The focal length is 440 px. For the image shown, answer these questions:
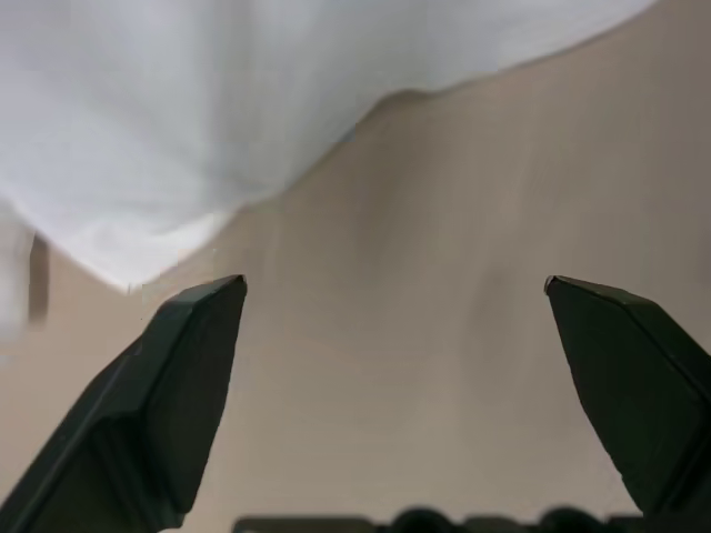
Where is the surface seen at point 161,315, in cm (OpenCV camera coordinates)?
(-3.2, 0.8, 7.2)

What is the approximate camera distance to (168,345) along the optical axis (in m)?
0.07

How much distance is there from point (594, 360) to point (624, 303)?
1.4cm

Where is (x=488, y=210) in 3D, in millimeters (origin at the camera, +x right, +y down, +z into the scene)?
(40, -17, 129)

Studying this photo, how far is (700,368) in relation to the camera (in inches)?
2.43

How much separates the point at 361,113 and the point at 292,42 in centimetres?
2.5

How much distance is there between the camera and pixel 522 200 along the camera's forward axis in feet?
0.42

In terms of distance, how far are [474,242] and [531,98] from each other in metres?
0.04

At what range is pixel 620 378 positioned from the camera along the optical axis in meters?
0.08

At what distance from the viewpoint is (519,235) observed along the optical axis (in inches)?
5.11

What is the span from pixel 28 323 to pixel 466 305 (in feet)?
0.47

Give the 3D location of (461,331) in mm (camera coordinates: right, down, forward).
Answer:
(34, 20, 138)

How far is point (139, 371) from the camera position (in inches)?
2.44

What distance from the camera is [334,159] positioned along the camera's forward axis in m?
0.12

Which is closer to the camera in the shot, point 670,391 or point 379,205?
point 670,391

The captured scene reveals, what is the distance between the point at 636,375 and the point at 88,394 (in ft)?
0.28

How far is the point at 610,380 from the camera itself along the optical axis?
0.259 feet

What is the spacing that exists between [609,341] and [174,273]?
11.7 cm

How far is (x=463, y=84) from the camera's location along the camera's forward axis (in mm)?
117

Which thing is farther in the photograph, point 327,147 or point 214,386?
point 327,147

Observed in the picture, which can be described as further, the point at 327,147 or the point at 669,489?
the point at 327,147
